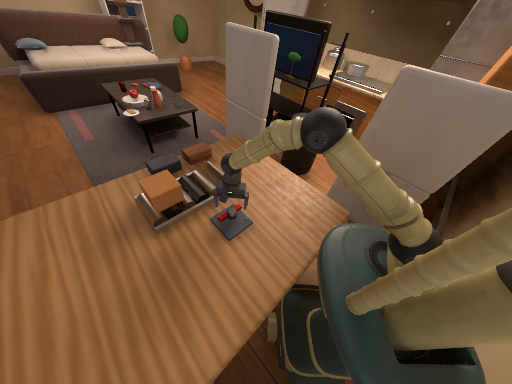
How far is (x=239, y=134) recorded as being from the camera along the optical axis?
153.4cm

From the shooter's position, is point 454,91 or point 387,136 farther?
point 387,136

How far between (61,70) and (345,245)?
13.280ft

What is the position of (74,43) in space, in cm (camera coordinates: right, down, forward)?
(-320.4, -262.2, 319.1)

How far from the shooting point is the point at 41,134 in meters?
2.339

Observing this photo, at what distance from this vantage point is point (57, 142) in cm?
226.9

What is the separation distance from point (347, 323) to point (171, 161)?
102.3cm

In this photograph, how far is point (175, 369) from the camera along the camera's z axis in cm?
51.3

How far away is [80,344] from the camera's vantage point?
1.724ft

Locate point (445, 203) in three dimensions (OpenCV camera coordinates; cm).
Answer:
(225.4, 13.7, 215.0)

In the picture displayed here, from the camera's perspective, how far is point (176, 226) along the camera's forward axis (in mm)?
818

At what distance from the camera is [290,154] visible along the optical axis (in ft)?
7.234

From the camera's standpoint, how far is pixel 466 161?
29.84 inches

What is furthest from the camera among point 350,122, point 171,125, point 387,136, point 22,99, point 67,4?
point 67,4

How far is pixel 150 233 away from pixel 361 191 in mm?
809

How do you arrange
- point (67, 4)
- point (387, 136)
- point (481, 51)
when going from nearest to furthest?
point (387, 136) → point (481, 51) → point (67, 4)

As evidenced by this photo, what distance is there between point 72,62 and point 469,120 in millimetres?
4444

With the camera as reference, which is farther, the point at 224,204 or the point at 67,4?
the point at 67,4

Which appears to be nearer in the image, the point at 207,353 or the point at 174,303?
the point at 207,353

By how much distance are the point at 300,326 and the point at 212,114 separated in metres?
3.311

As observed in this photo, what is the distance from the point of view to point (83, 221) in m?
0.784

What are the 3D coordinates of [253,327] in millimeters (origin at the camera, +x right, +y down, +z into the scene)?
(-8, 450, 601)

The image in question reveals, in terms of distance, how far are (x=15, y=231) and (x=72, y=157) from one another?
191.9 centimetres
